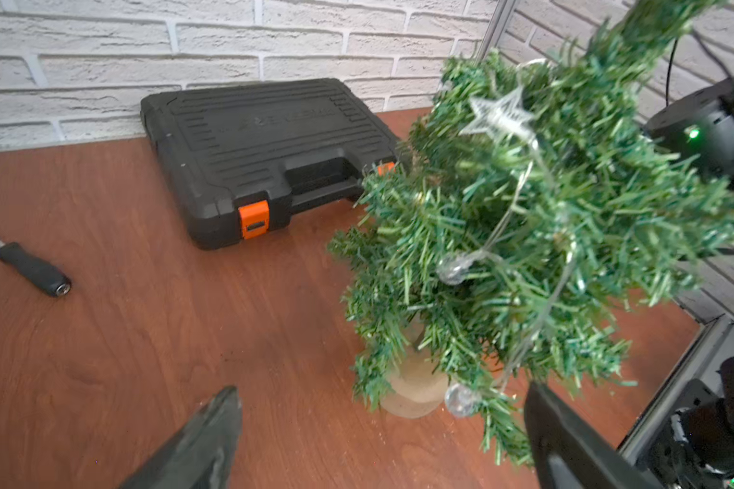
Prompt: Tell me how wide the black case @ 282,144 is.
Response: 0.351 m

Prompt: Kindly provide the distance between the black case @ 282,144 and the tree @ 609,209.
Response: 0.430 m

